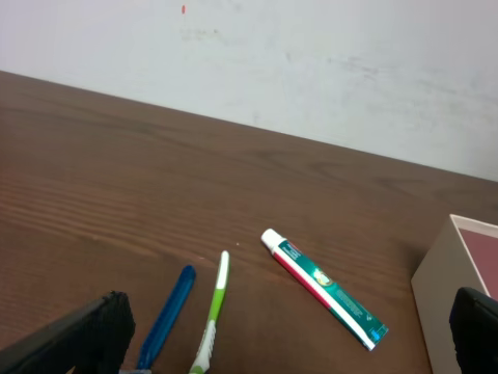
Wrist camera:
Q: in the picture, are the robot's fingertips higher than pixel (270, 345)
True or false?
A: true
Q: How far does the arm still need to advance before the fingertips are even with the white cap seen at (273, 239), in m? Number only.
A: 0.212
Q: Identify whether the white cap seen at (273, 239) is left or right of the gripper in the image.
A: left
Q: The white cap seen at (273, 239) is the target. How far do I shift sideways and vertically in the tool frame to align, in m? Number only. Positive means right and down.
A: (-0.010, 0.124)
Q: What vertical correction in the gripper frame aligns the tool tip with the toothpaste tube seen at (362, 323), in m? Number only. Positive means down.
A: 0.157
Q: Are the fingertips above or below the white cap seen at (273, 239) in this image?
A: below
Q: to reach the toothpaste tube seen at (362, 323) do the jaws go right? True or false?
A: true
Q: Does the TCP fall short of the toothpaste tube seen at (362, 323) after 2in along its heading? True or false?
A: true
